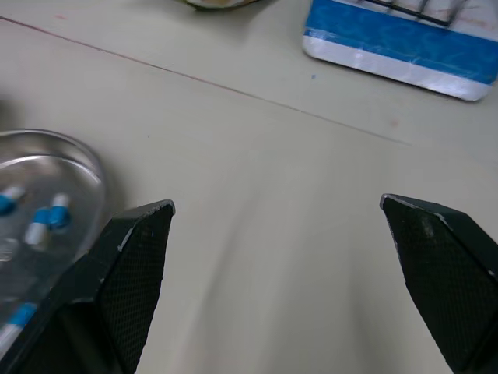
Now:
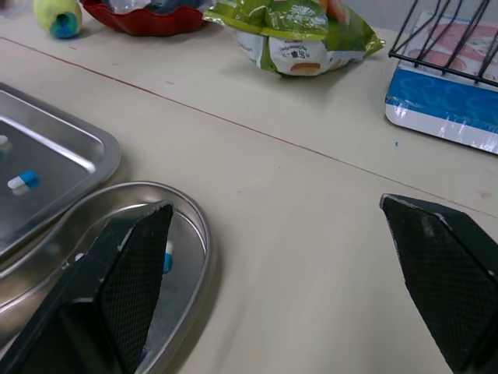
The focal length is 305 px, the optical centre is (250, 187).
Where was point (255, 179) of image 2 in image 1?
[164, 120]
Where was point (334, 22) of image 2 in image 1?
out of view
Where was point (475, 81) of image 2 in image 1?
[388, 8]
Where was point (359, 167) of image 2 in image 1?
[275, 101]
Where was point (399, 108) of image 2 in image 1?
[316, 39]
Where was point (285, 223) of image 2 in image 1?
[196, 163]
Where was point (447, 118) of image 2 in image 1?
[362, 49]
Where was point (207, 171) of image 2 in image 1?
[108, 115]
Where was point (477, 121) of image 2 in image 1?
[389, 50]
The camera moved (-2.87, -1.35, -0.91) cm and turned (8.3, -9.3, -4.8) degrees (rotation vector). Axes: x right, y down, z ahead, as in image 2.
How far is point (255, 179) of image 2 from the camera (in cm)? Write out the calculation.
Match in image 1: (164, 120)
Lens distortion: small
With the camera's turn undone = (164, 120) rotated by (-8.3, 9.3, 4.8) degrees = (221, 162)
Shift in x = 221 - 255 = -34 px
Pixels from centre = 221 - 250 = -29 px
Depth = (focal length * move right - pixels from centre * move ahead) / shift = (305 * (-2.87) - (-29) * (-0.91)) / (-34) = (-875.35 - 26.39) / (-34) = -901.74 / (-34) = 26.5 cm
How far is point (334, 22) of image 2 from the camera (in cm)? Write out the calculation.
Match in image 1: out of view, so can't triangulate
Depth ≈ 32.0 cm
